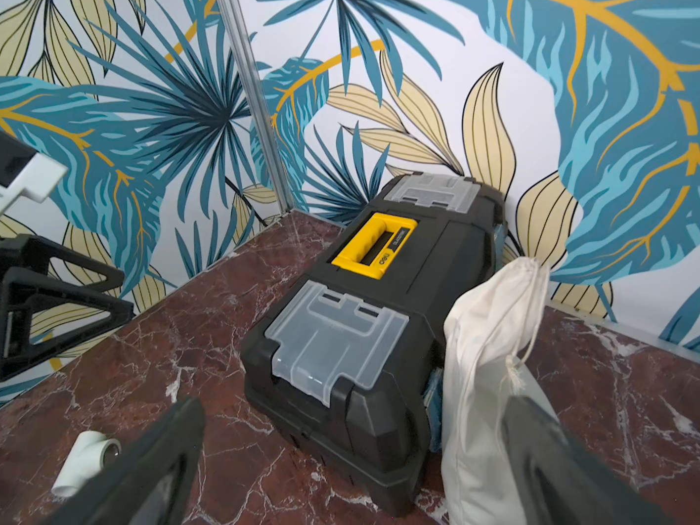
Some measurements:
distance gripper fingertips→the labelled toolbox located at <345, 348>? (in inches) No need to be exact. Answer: Distance is 9 inches.
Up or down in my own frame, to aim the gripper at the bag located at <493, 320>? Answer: It's down in the gripper's frame.
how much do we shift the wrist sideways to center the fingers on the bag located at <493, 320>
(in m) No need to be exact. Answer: Just about 0.10 metres to the right.
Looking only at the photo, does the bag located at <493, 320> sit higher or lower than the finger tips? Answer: In the photo, the bag located at <493, 320> appears higher than the finger tips.
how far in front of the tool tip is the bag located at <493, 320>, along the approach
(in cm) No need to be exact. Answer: 13 centimetres more.
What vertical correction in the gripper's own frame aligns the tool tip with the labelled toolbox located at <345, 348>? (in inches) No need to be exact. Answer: You'd move 6 inches down.
